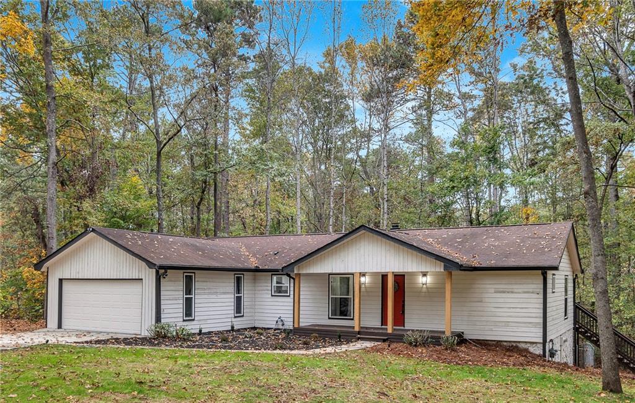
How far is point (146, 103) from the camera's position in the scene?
25.4m

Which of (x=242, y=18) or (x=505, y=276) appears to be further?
(x=242, y=18)

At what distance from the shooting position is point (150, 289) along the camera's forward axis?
14.3 metres

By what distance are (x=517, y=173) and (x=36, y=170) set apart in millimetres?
22156

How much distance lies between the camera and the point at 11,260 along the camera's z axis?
24.3 metres

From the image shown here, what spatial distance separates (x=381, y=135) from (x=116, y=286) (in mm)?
17938

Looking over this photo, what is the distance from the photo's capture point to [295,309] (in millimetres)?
15461

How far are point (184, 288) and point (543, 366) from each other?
10515 millimetres

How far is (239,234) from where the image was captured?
32281 millimetres

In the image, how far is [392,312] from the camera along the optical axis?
46.1ft

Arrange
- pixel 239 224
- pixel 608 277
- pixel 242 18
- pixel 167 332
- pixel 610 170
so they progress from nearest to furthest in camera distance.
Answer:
pixel 167 332
pixel 610 170
pixel 608 277
pixel 242 18
pixel 239 224

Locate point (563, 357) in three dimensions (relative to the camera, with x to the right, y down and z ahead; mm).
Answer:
(8194, 5197, 15719)

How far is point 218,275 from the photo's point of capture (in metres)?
16.5

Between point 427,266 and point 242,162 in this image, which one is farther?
point 242,162

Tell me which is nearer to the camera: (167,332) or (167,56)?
(167,332)

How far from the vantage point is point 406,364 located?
10695mm

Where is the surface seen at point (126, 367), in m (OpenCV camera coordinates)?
(-3.59, 3.12, 8.85)

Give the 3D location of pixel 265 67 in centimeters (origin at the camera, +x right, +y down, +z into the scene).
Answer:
(-321, -832, 2922)

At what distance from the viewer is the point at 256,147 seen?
25.8 metres

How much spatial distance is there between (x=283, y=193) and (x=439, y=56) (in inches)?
1031

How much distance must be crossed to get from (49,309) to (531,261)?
15414 mm

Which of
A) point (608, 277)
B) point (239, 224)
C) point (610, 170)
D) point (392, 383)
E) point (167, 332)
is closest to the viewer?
point (392, 383)

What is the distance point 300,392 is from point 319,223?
2754 centimetres
